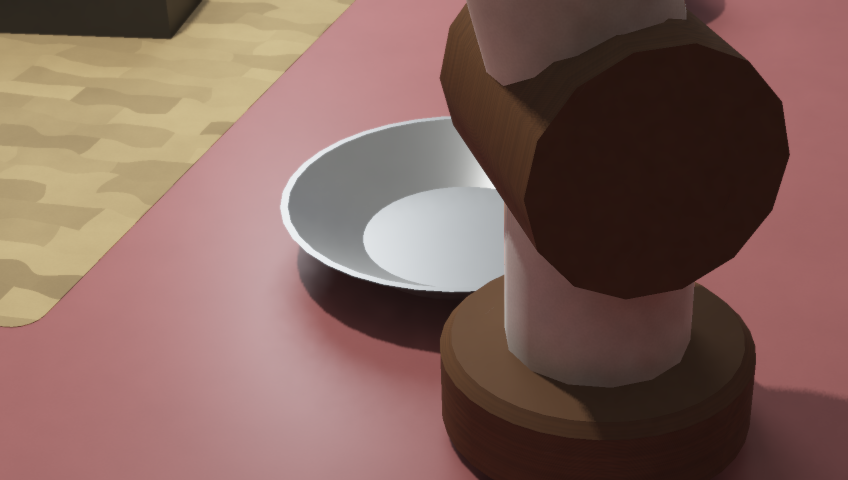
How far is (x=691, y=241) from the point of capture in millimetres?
440

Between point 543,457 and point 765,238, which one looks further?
point 765,238

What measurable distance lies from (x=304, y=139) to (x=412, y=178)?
0.264 ft

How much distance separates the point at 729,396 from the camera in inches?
18.72

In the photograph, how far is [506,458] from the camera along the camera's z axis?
478 mm

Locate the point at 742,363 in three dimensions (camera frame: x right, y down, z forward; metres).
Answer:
(0.106, 0.041, 0.487)

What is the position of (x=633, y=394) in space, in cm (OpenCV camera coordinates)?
(6.8, 5.0, 47.4)

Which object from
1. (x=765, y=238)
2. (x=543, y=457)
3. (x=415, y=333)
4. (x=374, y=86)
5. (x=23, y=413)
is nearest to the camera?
(x=543, y=457)

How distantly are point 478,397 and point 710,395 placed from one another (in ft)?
0.245

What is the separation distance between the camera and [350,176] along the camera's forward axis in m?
0.654

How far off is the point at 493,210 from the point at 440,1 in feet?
0.873

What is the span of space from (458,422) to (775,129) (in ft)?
0.480

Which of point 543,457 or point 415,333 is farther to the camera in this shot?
point 415,333

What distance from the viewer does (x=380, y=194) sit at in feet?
2.148

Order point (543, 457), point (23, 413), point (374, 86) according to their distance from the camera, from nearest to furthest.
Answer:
point (543, 457) → point (23, 413) → point (374, 86)

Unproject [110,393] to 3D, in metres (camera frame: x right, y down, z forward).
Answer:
(-0.116, 0.057, 0.543)

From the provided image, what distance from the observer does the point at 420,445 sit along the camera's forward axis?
0.510m

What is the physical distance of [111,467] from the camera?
505 mm

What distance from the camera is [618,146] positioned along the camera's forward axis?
0.417 metres

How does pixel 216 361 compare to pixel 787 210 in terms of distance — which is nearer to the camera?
pixel 216 361

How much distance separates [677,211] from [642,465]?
8.7 cm

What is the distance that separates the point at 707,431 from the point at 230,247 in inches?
9.65

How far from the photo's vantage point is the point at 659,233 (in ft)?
1.428
